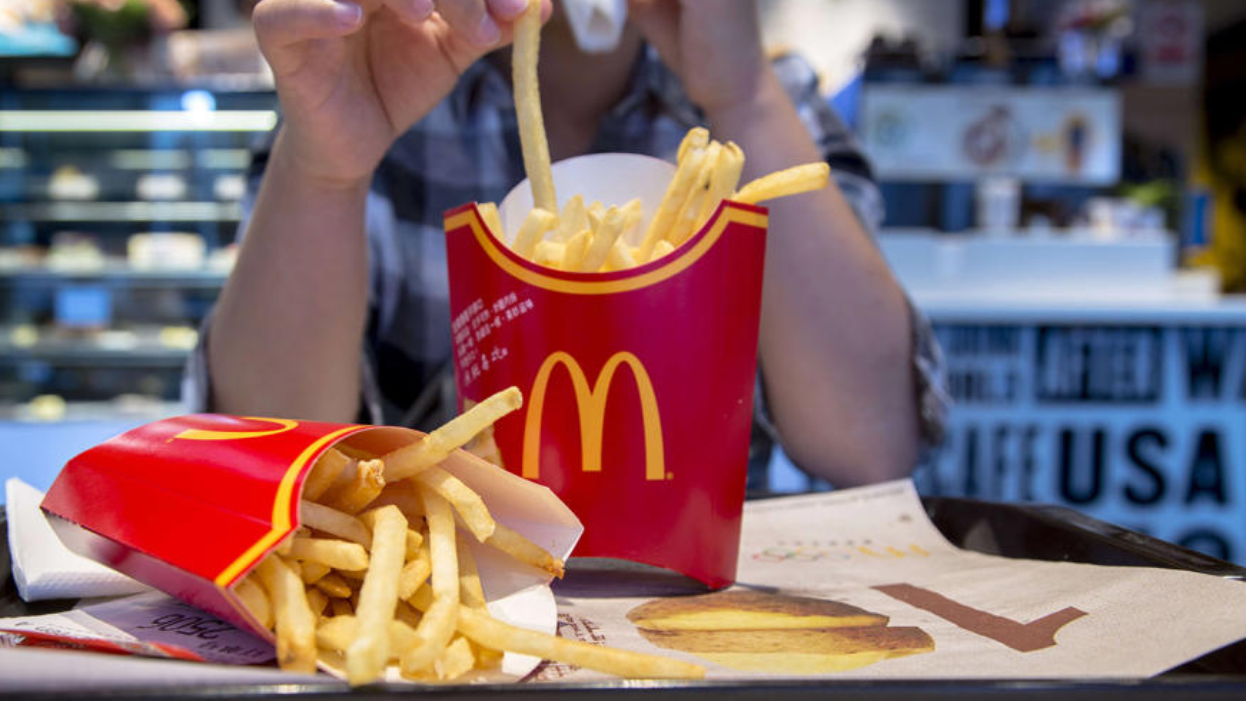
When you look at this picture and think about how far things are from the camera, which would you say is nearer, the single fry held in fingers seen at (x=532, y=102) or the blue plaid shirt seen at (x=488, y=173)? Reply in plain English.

Between the single fry held in fingers seen at (x=532, y=102) and the blue plaid shirt seen at (x=488, y=173), the one closer to the camera is the single fry held in fingers.

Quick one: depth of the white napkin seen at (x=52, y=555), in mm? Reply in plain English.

The white napkin seen at (x=52, y=555) lies at roughly 343 millimeters from the camera.

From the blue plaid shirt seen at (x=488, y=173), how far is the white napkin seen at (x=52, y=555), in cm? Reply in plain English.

The Euclidean distance from the blue plaid shirt seen at (x=488, y=173) to the white napkin seen at (x=52, y=555) measures 29 centimeters.

